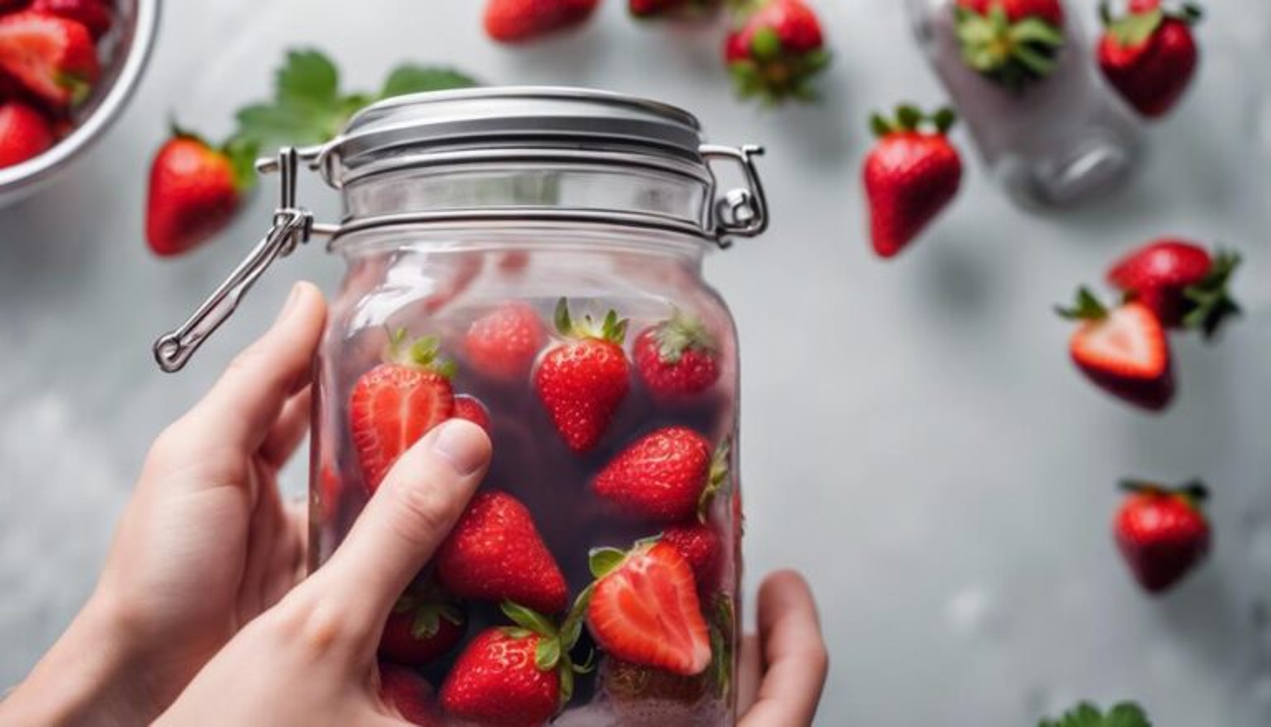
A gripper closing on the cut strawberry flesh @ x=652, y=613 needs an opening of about thirty-two millimetres.
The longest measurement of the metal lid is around ninety-three millimetres.
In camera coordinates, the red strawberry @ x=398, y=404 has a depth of four hundred sixty-one millimetres.
